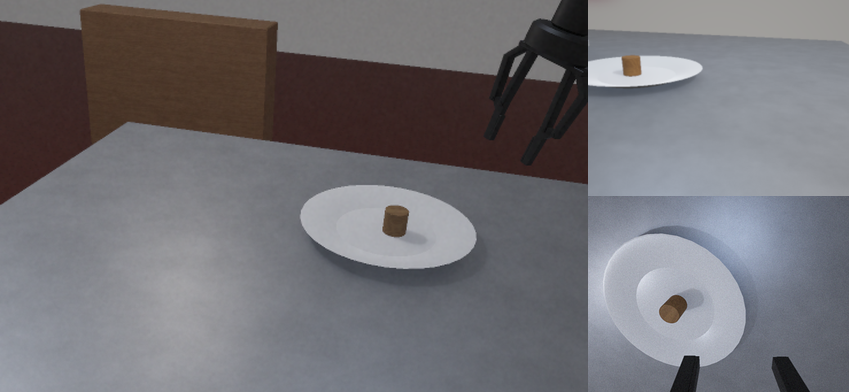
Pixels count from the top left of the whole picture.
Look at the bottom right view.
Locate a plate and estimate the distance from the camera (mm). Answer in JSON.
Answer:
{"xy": [664, 277], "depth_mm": 294}

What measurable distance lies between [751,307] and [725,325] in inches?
2.06

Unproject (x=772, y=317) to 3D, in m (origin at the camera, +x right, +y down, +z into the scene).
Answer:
(0.086, 0.037, 0.289)

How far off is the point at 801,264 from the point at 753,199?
4.14 inches

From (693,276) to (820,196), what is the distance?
19.3 centimetres

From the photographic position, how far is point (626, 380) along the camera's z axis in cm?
44.8

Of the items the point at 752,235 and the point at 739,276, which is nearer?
the point at 752,235

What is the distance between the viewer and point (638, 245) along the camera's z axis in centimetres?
26.5

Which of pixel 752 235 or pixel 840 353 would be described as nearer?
pixel 752 235

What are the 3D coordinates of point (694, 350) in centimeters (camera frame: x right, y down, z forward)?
(-4.6, 10.7, 34.1)

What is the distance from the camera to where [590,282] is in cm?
33.5

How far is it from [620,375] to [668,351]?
7.38 inches

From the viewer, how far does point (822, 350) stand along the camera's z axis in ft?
0.97

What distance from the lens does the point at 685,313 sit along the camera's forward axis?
12.46 inches

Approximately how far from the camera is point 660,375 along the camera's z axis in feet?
1.35

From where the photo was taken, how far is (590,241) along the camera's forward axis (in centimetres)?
29.8

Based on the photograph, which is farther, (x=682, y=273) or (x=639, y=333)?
(x=639, y=333)

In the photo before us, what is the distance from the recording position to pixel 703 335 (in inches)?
12.94

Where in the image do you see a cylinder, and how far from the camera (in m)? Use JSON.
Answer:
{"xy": [673, 309], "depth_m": 0.274}
